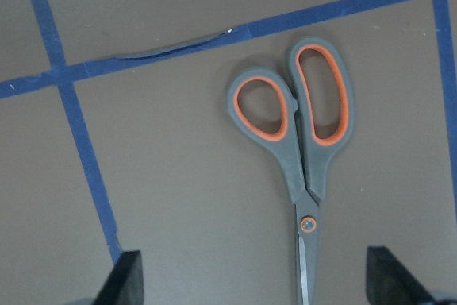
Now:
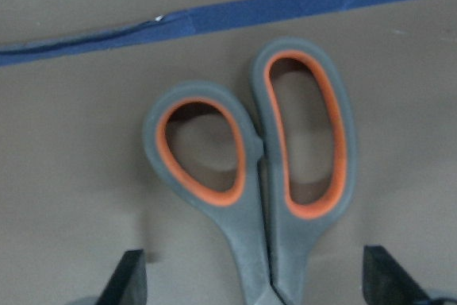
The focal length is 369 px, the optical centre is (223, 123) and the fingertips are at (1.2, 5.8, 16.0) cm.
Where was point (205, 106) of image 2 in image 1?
[261, 82]
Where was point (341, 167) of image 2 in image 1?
[345, 114]
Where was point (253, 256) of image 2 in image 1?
[294, 170]
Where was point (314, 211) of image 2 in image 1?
[330, 141]
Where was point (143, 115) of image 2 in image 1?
[223, 90]
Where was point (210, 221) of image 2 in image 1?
[266, 151]
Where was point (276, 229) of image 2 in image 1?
[307, 154]
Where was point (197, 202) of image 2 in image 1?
[259, 140]
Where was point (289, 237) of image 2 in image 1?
[315, 158]
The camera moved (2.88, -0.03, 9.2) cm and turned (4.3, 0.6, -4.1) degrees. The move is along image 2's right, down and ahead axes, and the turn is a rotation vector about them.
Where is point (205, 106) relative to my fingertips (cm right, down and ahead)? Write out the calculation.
Same point in image 1: (261, 82)
Lens distortion: small
Without the rotation = (261, 82) rotated by (-4.3, -0.6, 4.1) degrees = (259, 113)
Shift in x = 259 - 205 = 54 px
Pixels from centre = 259 - 223 = 36 px
Depth = (focal length * move right - pixels from centre * move ahead) / shift = (369 * 2.88 - 36 * 9.2) / 54 = (1062.72 - 331.2) / 54 = 731.52 / 54 = 13.5 cm
Right of the camera = (x - centre x) * depth / focal length = (205 - 223) * 13.5 / 369 = -0.7 cm
Down from the camera = (y - centre y) * depth / focal length = (106 - 123) * 13.5 / 369 = -0.6 cm
From the fingertips = (right, down, depth) - fingertips = (-0.7, -0.6, 13.5) - (1.2, 5.8, 16.0) = (-1.9, -6.4, -2.5) cm
Would closing now pinch that exact spot? no
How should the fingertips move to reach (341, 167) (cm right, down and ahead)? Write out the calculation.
Same point in image 1: (345, 114)
Lens distortion: small
Without the rotation = (345, 114) rotated by (-4.3, -0.6, 4.1) degrees = (340, 150)
Shift in y = 150 - 167 = -17 px
Pixels from centre = 150 - 123 = 27 px
Depth = (focal length * move down - pixels from centre * move ahead) / shift = (369 * (-0.03) - 27 * 9.2) / (-17) = (-11.07 - 248.4) / (-17) = -259.47 / (-17) = 15.3 cm
Right of the camera = (x - centre x) * depth / focal length = (341 - 223) * 15.3 / 369 = 4.9 cm
Down from the camera = (y - centre y) * depth / focal length = (167 - 123) * 15.3 / 369 = 1.8 cm
From the fingertips = (right, down, depth) - fingertips = (4.9, 1.8, 15.3) - (1.2, 5.8, 16.0) = (3.7, -4.0, -0.7) cm
Would closing now pinch that exact spot? no
